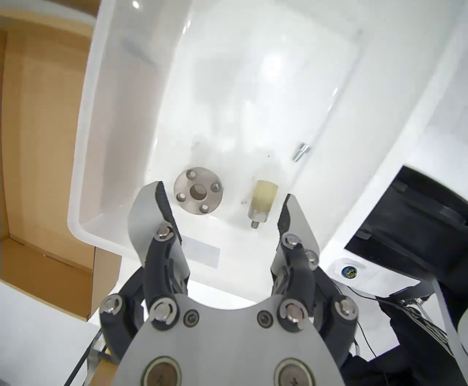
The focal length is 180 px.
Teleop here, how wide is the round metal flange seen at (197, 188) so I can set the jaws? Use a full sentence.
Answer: Side to side, the width of the round metal flange seen at (197, 188) is about 2.1 inches.
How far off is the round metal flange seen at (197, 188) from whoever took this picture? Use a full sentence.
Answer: The round metal flange seen at (197, 188) appears at a camera distance of 7.6 inches.
